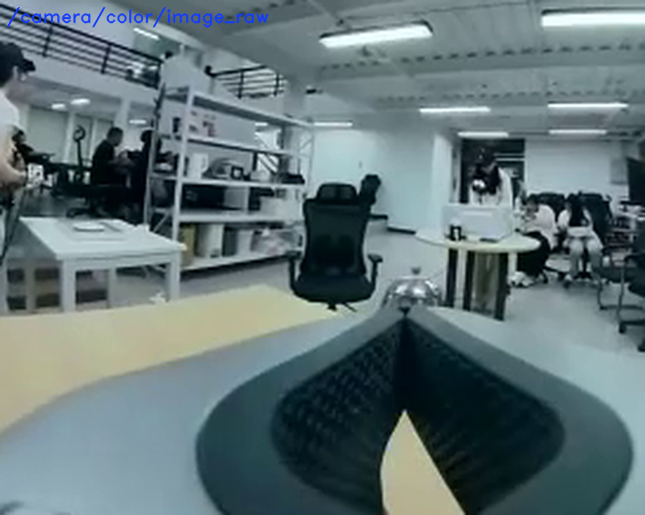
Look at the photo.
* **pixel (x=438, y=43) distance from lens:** 3.40 m
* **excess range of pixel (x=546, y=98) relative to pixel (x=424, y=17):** 1.22 m
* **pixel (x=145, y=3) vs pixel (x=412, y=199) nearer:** Pixel (x=145, y=3)
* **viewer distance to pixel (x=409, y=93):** 4.81 m
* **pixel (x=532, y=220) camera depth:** 4.08 m
